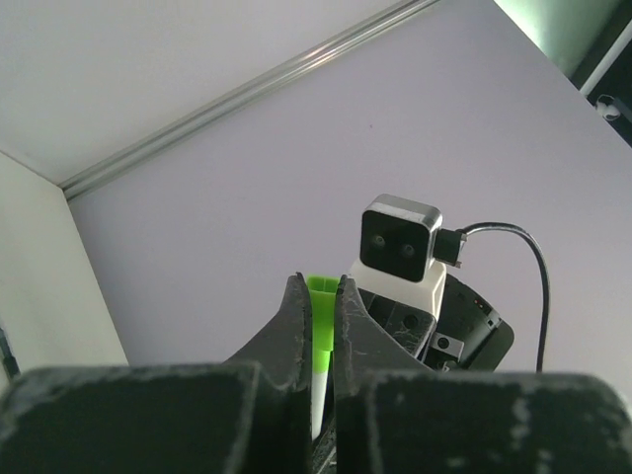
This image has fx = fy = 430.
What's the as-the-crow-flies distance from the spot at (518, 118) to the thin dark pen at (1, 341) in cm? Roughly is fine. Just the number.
86
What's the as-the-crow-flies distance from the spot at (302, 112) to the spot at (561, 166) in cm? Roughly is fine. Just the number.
50
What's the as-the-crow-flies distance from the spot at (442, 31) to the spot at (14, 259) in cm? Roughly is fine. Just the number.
86
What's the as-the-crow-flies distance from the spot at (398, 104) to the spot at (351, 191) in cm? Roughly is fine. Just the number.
21
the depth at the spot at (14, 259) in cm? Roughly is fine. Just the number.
53
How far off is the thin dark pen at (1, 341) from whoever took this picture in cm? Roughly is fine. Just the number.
44
